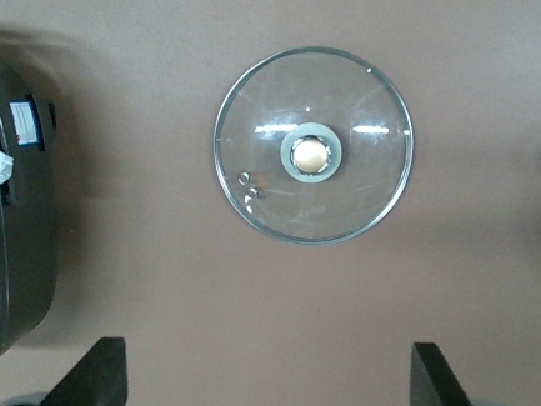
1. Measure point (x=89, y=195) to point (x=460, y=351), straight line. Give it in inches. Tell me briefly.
It's about 20.6 inches.
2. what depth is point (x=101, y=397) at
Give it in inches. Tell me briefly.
Roughly 5.4 inches.
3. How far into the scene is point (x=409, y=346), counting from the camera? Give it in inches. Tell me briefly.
About 24.9 inches.
